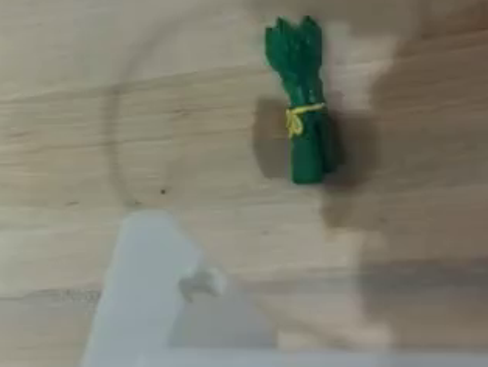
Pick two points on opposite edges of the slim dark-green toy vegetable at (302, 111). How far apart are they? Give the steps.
True size ≈ 9.8 cm
Edge pixels: (290, 22), (312, 184)
Size in pixels = √((312 - 290)² + (184 - 22)²) = 163 px
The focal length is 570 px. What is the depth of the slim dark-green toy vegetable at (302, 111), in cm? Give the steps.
Distance from the camera = focal length × true size / size in pixels = 570 × 9.8 / 163 = 34.3 cm
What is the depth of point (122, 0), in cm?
36.7
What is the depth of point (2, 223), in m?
0.409
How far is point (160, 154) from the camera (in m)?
0.379
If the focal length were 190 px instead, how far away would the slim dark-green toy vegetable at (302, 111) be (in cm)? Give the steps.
Distance from the camera = focal length × true size / size in pixels = 190 × 9.8 / 163 = 11.4 cm
